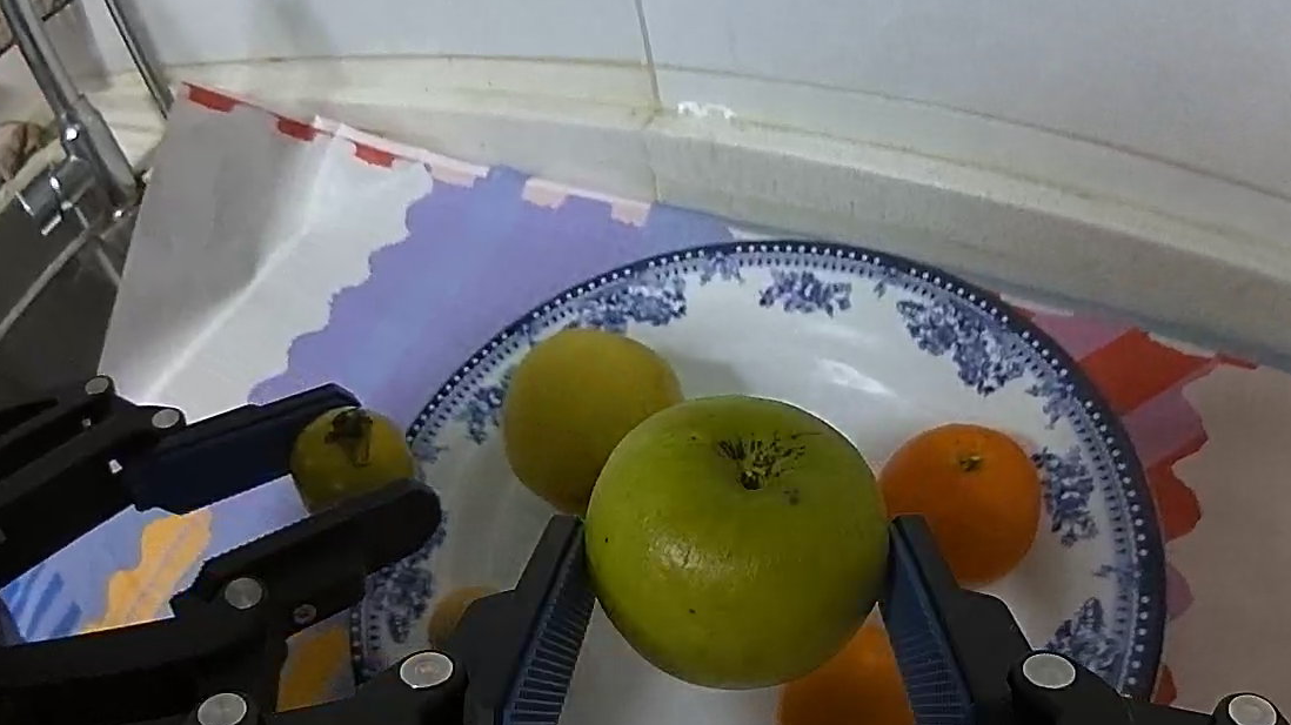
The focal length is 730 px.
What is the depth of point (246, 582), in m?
0.101
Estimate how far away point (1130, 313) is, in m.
0.212
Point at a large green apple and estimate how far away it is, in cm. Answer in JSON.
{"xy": [738, 539], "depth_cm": 9.8}
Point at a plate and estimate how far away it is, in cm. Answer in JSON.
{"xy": [844, 293], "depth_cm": 23.3}
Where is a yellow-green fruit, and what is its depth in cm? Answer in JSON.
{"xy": [583, 416], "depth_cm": 17.1}
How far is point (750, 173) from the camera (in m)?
0.249
